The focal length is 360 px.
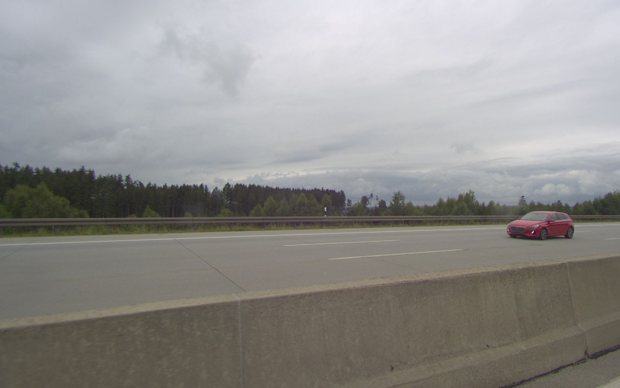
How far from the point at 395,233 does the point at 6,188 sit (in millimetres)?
52963

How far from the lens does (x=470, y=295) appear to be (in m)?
2.92

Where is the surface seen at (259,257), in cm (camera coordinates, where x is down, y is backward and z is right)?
(184, -1071, -148)

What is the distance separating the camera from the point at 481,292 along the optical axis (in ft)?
9.88

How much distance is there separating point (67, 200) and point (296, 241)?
49.3m

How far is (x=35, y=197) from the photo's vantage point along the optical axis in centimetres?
4868

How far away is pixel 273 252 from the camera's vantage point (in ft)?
38.9

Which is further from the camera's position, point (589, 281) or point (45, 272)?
point (45, 272)

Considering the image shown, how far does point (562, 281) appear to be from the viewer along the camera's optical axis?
11.5 ft

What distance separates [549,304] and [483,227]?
23205 millimetres

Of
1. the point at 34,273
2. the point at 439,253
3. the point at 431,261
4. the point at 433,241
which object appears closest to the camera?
the point at 34,273

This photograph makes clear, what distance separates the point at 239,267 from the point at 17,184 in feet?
180

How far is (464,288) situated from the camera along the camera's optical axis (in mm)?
2904

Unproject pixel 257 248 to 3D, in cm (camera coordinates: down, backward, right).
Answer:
(186, -1280, -187)

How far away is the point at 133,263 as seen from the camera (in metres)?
9.54

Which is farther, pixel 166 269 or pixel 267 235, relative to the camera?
pixel 267 235

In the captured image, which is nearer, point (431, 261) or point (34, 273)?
point (34, 273)

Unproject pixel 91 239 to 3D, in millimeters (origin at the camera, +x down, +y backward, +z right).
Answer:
(1735, -14524, -8632)

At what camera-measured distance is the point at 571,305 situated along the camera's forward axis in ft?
11.6

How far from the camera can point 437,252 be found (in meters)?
12.3

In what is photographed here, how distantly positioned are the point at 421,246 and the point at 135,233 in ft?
41.5

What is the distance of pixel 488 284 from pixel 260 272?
6.48 meters

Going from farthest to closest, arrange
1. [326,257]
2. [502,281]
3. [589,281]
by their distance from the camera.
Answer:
[326,257] → [589,281] → [502,281]
